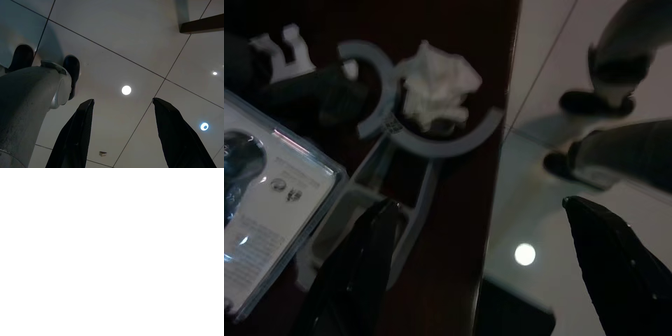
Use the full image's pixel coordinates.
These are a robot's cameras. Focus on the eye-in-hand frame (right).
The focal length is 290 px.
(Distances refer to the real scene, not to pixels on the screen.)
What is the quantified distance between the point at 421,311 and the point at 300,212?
0.09 metres

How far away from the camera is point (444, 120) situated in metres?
0.16

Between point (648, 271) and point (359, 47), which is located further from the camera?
point (359, 47)

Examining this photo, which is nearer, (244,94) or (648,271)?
(648,271)

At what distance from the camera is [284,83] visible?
6.80 inches

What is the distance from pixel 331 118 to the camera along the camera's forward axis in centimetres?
17.8

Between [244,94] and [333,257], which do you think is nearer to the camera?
[333,257]

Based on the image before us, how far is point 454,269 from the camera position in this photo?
0.17 metres

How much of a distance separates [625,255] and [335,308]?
2.86 inches

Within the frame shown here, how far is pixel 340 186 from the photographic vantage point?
16.9 centimetres

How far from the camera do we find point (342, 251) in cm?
7.7

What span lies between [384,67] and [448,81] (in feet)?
0.16

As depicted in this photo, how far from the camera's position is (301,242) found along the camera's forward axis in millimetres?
170

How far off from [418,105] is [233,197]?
121 mm

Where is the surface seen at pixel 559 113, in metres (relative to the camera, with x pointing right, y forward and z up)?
(0.328, 0.859, 0.165)

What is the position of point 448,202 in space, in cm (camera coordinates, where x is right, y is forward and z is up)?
(-0.1, 17.7, -2.2)

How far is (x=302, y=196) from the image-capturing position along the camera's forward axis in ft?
0.55
